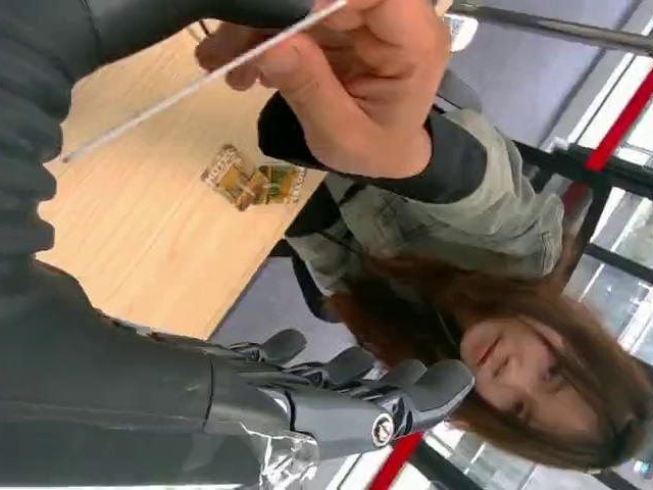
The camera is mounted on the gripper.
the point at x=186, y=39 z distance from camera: 42.5 centimetres
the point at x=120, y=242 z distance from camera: 47.1 centimetres
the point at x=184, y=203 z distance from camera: 50.7 centimetres
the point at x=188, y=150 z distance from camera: 48.2 centimetres
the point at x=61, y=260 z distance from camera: 43.4 centimetres
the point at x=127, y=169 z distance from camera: 44.1 centimetres
